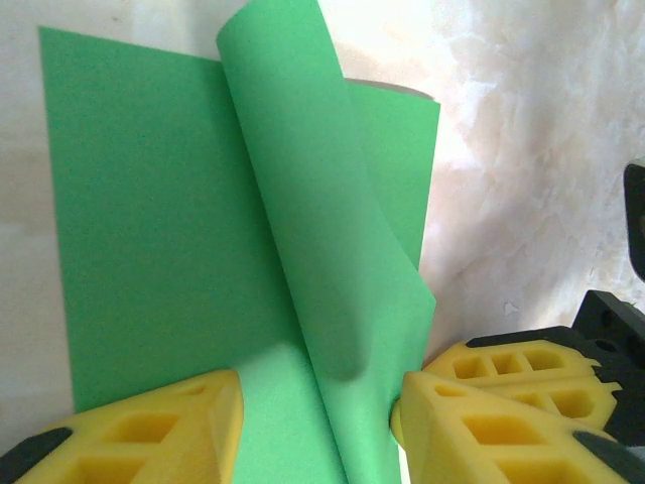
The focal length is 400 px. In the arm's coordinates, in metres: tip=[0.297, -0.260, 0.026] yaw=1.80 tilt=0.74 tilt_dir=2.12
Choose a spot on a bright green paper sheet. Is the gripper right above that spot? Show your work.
Bright green paper sheet: at (177, 294)
Spot straight below the gripper: (288, 369)
Error right in the image ≈ -0.027 m
Error up in the image ≈ 0.027 m
Image right, in the arm's axes = (cos(yaw), sin(yaw)) = (cos(1.80), sin(1.80)) = (-0.227, 0.974)
Image up, in the arm's axes = (-sin(yaw), cos(yaw)) = (-0.974, -0.227)
Move = error right * image right + error up * image up = -0.027 * (-0.227, 0.974) + 0.027 * (-0.974, -0.227) = (-0.020, -0.032) m
Goal = tip + move = (0.297, -0.260) + (-0.020, -0.032) = (0.277, -0.292) m
Distance to move = sqrt((-0.020)^2 + (-0.032)^2) = 0.038 m
Lined up (within 0.02 m)? 0.038 >= 0.02, so no
